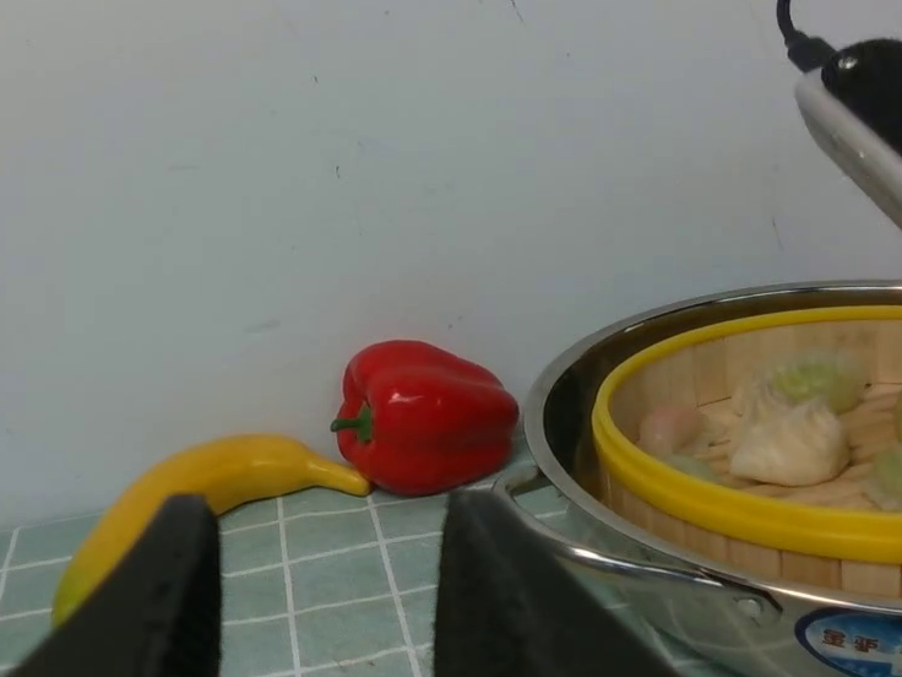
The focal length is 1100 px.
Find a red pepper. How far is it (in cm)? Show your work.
Position in the image: (423, 413)
Opposite edges: (342, 401), (511, 443)
Span in the image = √((511 − 342)² + (443 − 401)²) = 174 px
Real span ≈ 9.3 cm
Depth = focal length × real span / span in the image = 1100 × 9.3 / 174 = 58.8 cm
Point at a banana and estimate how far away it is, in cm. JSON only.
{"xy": [204, 476], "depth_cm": 60.5}
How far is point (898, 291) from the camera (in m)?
0.56
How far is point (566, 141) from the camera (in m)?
0.59
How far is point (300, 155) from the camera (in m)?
0.58
